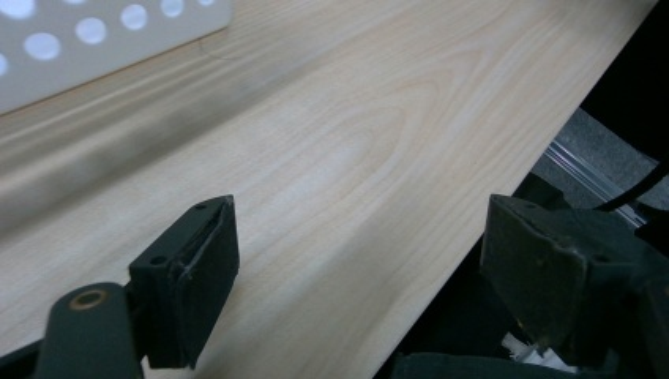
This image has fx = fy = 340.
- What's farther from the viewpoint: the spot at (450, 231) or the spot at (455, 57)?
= spot at (455, 57)
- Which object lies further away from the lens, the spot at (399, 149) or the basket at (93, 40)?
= spot at (399, 149)
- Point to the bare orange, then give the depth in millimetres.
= Not visible
